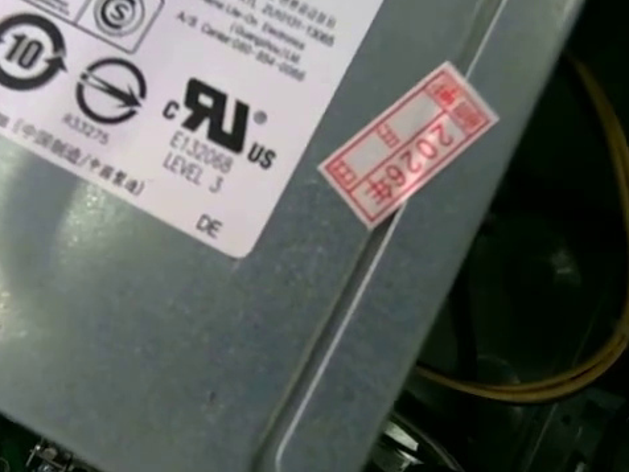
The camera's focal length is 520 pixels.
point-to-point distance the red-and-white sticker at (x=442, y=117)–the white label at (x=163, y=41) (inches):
1
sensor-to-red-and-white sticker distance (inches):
2
